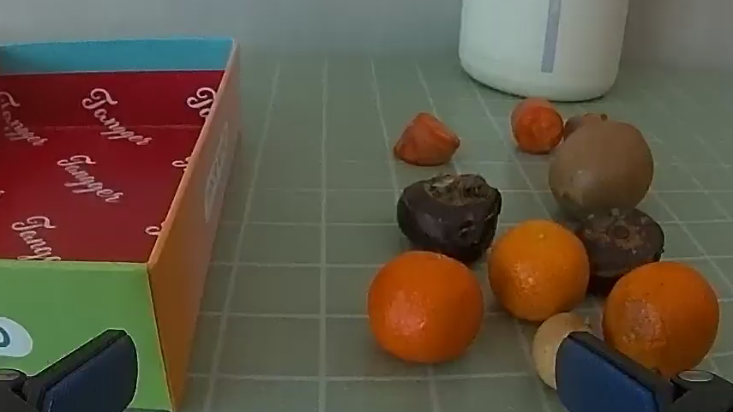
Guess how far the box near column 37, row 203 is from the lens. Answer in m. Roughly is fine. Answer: approximately 0.29 m
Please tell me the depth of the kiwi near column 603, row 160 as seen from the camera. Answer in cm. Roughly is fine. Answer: approximately 28 cm
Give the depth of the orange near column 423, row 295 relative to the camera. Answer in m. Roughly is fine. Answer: approximately 0.20 m
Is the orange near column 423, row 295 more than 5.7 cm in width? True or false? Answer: false
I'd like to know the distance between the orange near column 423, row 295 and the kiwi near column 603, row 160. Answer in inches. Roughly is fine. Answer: approximately 5 in
